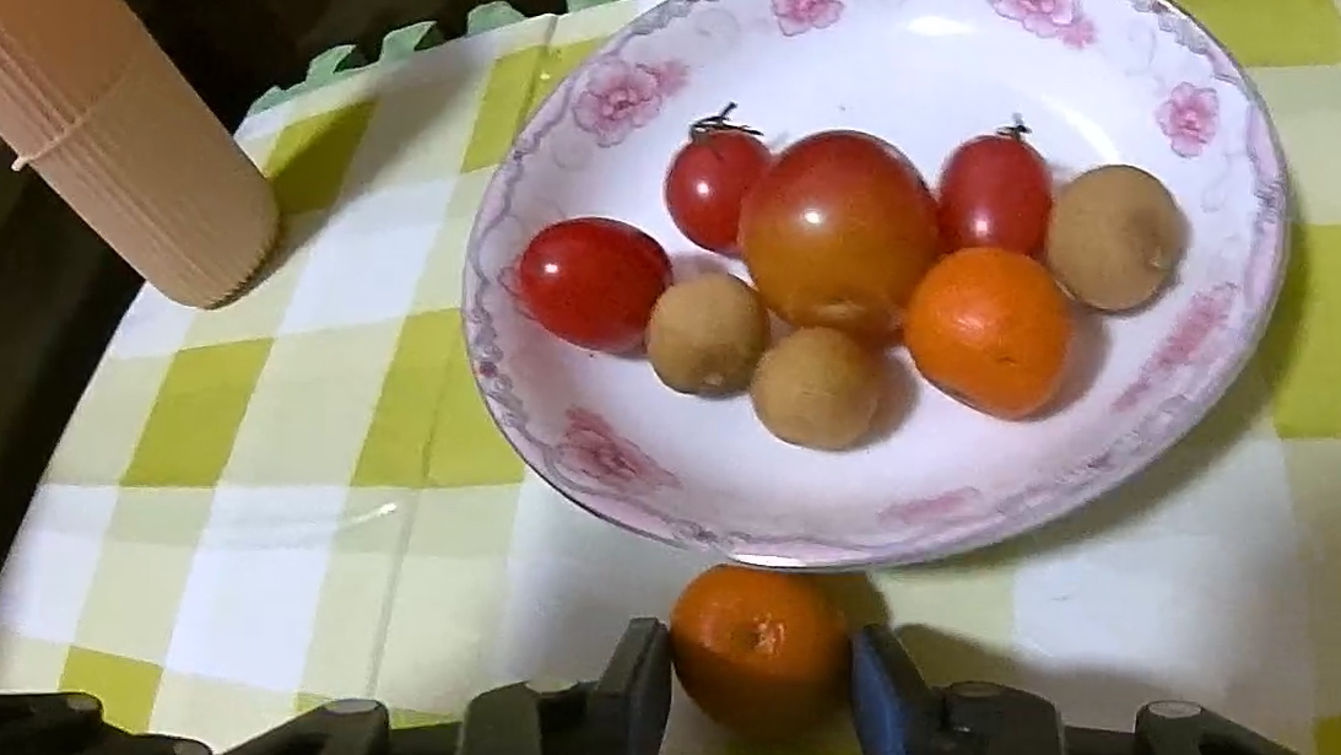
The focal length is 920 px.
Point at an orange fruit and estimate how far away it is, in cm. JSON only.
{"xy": [757, 641], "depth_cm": 13.3}
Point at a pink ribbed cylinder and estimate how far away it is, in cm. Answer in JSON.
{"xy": [150, 187], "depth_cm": 23.6}
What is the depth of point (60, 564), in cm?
24.5
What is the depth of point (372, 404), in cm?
23.8
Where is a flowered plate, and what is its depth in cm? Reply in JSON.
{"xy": [928, 42], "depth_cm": 22.9}
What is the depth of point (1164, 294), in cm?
17.1
